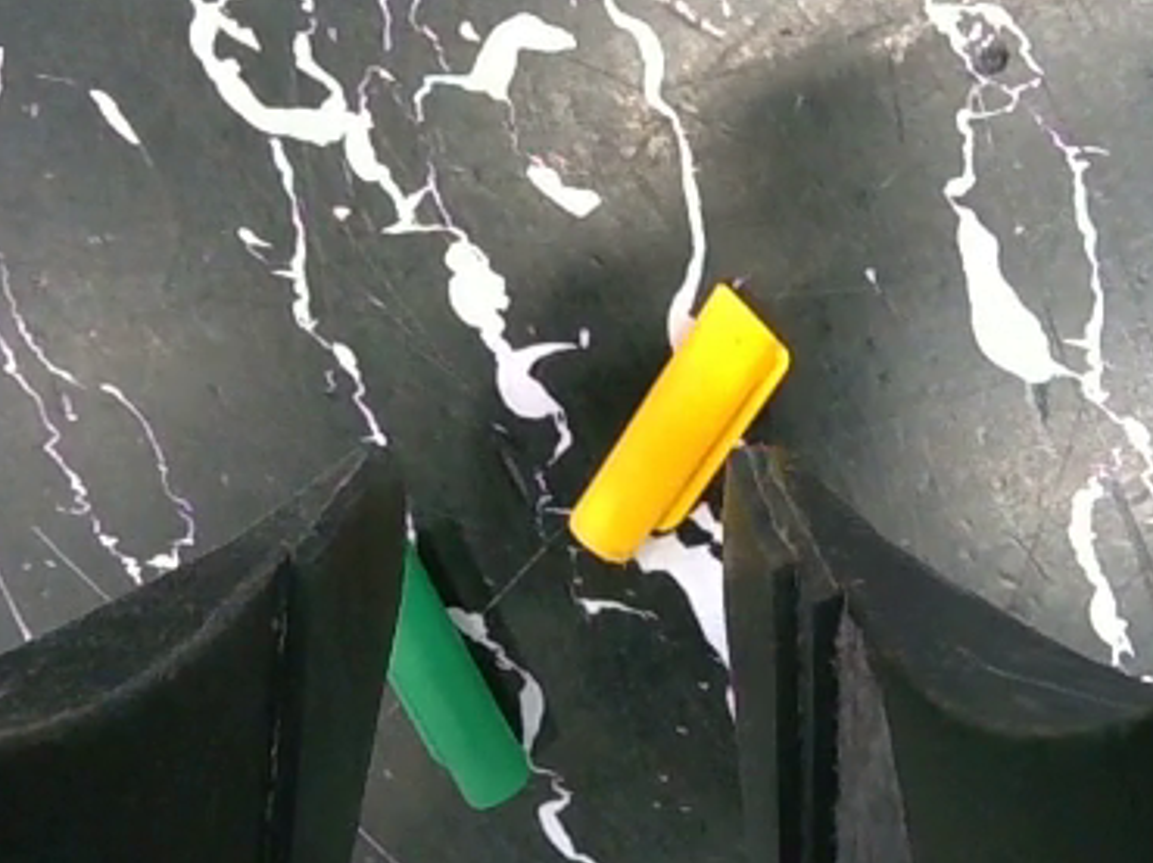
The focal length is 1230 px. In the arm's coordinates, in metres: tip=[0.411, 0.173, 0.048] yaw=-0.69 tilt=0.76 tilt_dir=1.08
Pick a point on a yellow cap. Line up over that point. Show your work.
Yellow cap: pixel (727, 366)
Spot straight below the gripper: (608, 415)
Gap right in the picture ≈ 0.018 m
Gap up in the picture ≈ 0.010 m
Picture right, in the arm's axes = (cos(yaw), sin(yaw)) = (cos(-0.69), sin(-0.69)) = (0.771, -0.637)
Picture up, in the arm's axes = (-sin(yaw), cos(yaw)) = (0.637, 0.771)
Move = gap right × picture right + gap up × picture up = 0.018 × (0.771, -0.637) + 0.010 × (0.637, 0.771) = (0.020, -0.004) m
Target = tip + move = (0.411, 0.173) + (0.020, -0.004) = (0.431, 0.169) m
Length of the move = √(0.020² + (-0.004)²) = 0.02040 m
Already lined up (within 0.02 m)? 0.02040 ≥ 0.02, so no
